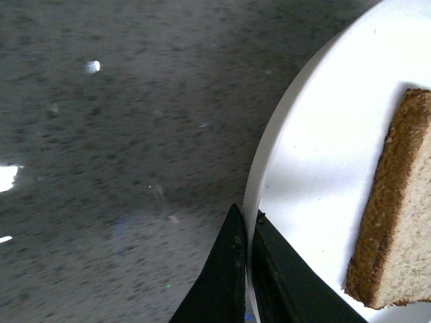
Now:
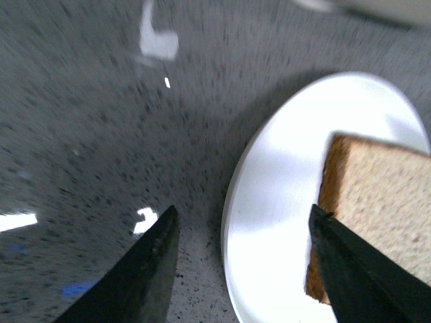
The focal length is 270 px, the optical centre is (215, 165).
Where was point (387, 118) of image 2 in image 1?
out of view
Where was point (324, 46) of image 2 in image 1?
out of view
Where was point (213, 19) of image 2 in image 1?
out of view
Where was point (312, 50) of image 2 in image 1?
out of view
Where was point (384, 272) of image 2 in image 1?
on the gripper
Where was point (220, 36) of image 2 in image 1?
out of view
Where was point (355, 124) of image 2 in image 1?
out of view
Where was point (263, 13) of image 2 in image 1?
out of view
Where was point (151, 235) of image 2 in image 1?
on the gripper
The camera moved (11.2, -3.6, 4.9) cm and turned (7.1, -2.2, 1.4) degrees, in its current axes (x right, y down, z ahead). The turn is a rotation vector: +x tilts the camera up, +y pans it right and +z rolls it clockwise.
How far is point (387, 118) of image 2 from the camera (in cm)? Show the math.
Match in image 1: out of view, so can't triangulate
Estimated depth ≈ 19.0 cm
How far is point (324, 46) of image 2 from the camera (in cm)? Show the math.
Match in image 1: out of view, so can't triangulate
Estimated depth ≈ 17.2 cm
